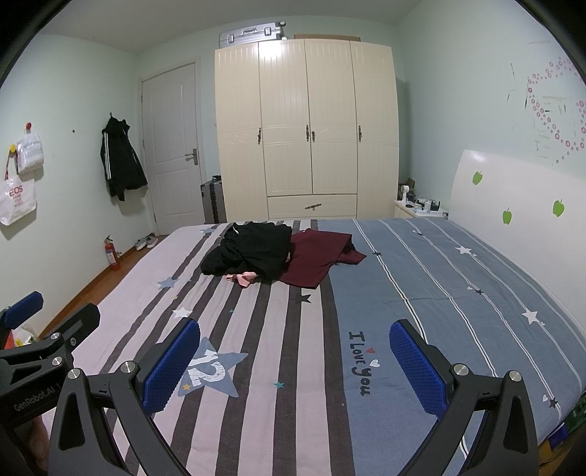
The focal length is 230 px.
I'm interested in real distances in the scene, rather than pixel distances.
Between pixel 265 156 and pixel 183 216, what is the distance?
4.582ft

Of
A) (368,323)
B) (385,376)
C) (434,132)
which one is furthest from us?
(434,132)

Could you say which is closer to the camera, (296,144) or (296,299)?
(296,299)

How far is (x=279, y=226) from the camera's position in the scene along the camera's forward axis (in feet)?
2.75

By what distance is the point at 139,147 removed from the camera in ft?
6.88

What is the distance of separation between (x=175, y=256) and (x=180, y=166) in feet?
5.80

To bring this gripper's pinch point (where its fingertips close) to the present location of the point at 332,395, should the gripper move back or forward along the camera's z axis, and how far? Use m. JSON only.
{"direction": "forward", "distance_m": 0.262}

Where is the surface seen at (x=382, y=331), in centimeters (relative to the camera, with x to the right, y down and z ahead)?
(23.9, 20.2, 54.0)

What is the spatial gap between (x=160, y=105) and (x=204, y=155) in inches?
37.32

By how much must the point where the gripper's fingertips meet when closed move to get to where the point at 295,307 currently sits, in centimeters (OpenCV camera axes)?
(1.0, 11.9, 52.2)

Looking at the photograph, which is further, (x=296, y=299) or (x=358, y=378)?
(x=296, y=299)

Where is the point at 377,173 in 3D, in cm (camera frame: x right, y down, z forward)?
(73.9, -70.5, 177.1)

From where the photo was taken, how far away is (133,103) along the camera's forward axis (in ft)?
5.87

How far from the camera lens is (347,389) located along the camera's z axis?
15.74 inches

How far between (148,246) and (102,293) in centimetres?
96.1

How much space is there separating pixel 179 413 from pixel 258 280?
525mm

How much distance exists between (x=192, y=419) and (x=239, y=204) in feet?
5.84

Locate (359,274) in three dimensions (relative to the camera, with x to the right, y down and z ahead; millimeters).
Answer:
(246, 72, 805)

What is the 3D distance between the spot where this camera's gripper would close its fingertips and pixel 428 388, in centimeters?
8.4

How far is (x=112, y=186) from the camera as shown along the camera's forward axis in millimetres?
1699

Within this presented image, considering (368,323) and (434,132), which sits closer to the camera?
(368,323)

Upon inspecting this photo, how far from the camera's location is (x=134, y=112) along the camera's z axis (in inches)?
73.37

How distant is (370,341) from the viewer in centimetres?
51.5

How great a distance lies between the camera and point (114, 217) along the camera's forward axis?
1.85m

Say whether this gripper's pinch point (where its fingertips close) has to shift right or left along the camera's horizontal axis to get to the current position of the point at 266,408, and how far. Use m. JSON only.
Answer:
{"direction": "left", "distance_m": 0.050}

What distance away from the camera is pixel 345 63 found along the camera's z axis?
4.395 feet

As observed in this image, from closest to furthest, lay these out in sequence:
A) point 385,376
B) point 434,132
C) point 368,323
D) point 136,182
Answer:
point 385,376, point 368,323, point 434,132, point 136,182
